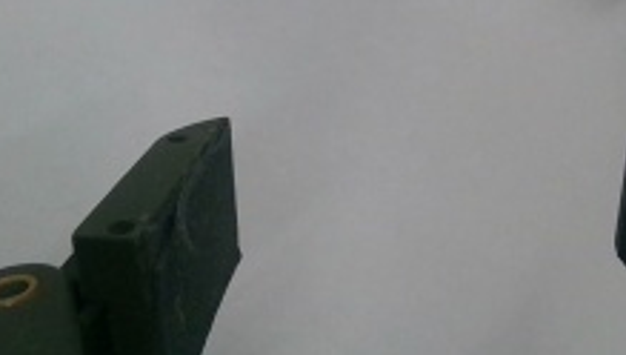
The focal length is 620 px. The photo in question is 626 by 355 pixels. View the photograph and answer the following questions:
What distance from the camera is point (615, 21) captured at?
0.276m

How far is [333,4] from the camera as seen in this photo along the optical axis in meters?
0.218

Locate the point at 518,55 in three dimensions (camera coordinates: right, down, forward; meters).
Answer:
(0.083, -0.049, 0.241)

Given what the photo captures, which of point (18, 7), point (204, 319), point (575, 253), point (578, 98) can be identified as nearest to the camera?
point (204, 319)

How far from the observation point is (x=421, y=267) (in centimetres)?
18.3

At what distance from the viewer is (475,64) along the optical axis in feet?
0.755

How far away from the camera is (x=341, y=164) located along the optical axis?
190mm

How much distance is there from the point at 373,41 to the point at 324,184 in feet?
0.204

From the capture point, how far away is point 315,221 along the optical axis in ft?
0.585

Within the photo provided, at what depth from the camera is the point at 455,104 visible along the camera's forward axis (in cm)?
21.7

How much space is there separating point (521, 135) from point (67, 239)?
0.504ft

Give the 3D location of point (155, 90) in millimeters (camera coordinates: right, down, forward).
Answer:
(-44, -25, 179)

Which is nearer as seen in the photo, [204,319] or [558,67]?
[204,319]

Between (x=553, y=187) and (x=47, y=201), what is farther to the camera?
(x=553, y=187)

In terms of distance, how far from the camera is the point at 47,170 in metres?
0.159

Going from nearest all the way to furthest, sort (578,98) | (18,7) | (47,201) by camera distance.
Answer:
1. (47,201)
2. (18,7)
3. (578,98)

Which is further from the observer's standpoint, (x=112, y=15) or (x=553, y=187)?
(x=553, y=187)

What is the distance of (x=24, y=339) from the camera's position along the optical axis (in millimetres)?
64

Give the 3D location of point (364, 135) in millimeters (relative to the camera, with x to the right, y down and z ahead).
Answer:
(17, -13, 197)

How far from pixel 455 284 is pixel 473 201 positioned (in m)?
0.030

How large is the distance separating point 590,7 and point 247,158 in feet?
0.622

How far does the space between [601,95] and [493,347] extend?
5.03 inches

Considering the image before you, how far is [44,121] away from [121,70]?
2.6 cm
